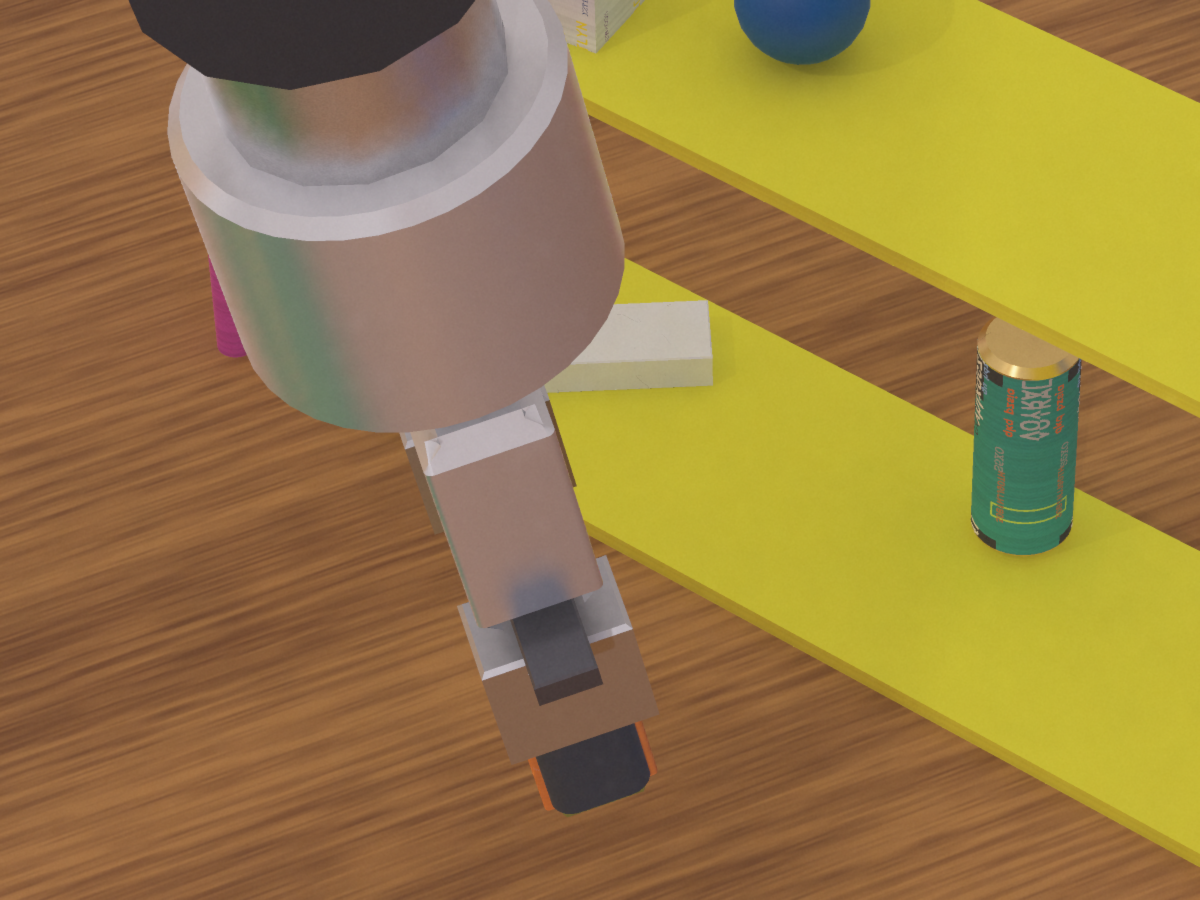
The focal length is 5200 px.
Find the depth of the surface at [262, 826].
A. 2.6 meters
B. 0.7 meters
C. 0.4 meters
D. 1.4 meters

A

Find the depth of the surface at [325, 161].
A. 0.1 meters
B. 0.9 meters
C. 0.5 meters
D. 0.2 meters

B

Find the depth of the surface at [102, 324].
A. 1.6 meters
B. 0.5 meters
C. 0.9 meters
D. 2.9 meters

D

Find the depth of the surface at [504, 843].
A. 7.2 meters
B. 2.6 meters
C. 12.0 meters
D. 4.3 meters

B

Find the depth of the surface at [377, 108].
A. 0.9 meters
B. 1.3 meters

A

